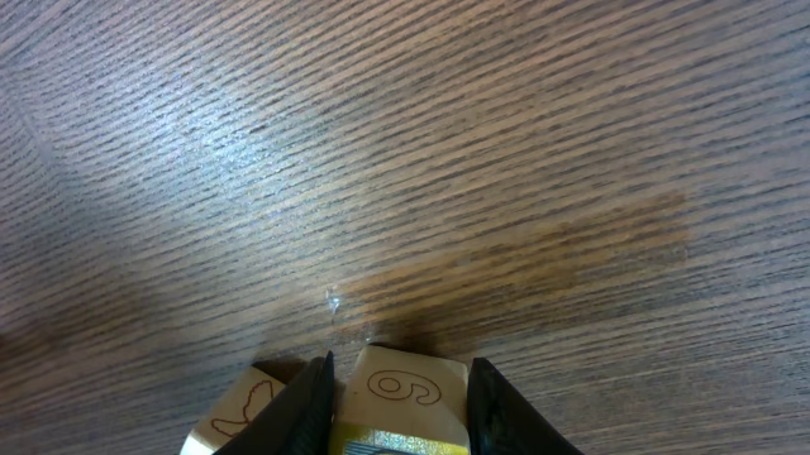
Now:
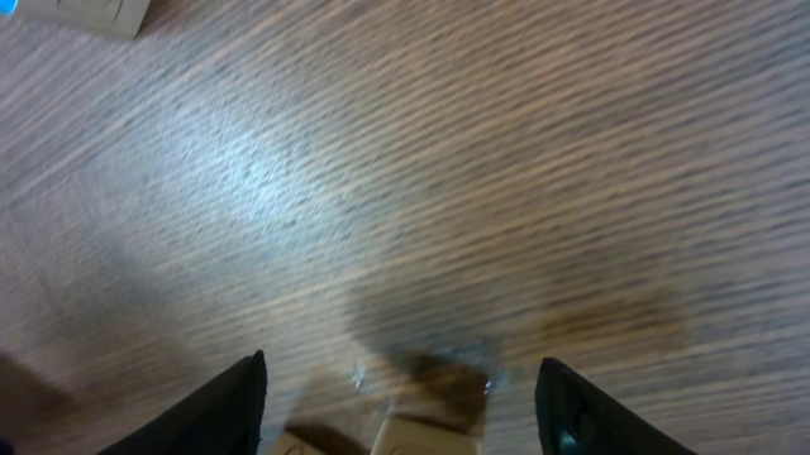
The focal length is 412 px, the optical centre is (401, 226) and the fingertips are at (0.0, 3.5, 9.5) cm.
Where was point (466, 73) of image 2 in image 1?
out of view
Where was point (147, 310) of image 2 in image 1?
[96, 233]
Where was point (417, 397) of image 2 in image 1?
[397, 323]
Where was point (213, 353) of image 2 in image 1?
[172, 281]
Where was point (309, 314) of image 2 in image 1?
[280, 232]
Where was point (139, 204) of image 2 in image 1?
[84, 108]
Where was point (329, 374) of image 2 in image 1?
[302, 301]
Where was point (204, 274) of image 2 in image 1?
[161, 190]
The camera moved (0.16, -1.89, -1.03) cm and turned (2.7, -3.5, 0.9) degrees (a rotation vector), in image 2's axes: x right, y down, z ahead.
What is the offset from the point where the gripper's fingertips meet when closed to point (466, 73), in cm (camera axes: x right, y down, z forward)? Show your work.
Same point in image 1: out of view, so can't triangulate
Depth by eye ≈ 9.8 cm
Right of the camera = (x - centre x) * depth / focal length = (466 - 401) * 9.8 / 412 = 1.5 cm
Down from the camera = (y - centre y) * depth / focal length = (73 - 226) * 9.8 / 412 = -3.6 cm
Offset = (right, down, depth) - fingertips = (1.5, -3.6, 9.8) - (0.0, 3.5, 9.5) = (1.5, -7.1, 0.3) cm
If I closed now, would that point be between the fingertips? no
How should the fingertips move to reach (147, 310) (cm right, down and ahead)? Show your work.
Same point in image 1: (96, 233)
Lens distortion: small
With the camera's turn undone = (96, 233) rotated by (-2.7, 3.5, -0.9) degrees = (133, 256)
Disparity in y = 256 - 310 = -54 px
Pixels from centre = 256 - 226 = 30 px
Depth = (focal length * move down - pixels from centre * move ahead) / disparity = (412 * (-1.89) - 30 * (-1.03)) / (-54) = (-778.68 - (-30.9)) / (-54) = -747.78 / (-54) = 13.8 cm
Right of the camera = (x - centre x) * depth / focal length = (147 - 401) * 13.8 / 412 = -8.5 cm
Down from the camera = (y - centre y) * depth / focal length = (310 - 226) * 13.8 / 412 = 2.8 cm
Offset = (right, down, depth) - fingertips = (-8.5, 2.8, 13.8) - (0.0, 3.5, 9.5) = (-8.5, -0.7, 4.3) cm
If I closed now, would that point be between the fingertips? no
